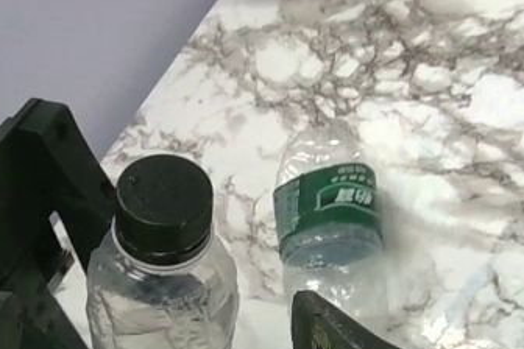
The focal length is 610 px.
Which is more near to the fingers, the black cap at (162, 190) or the dark label at (332, 195)?

The black cap

